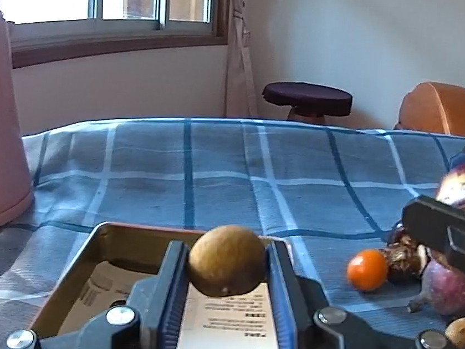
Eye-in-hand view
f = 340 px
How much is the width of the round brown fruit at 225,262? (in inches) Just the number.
1.0
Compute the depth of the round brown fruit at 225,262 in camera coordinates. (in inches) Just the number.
4.1
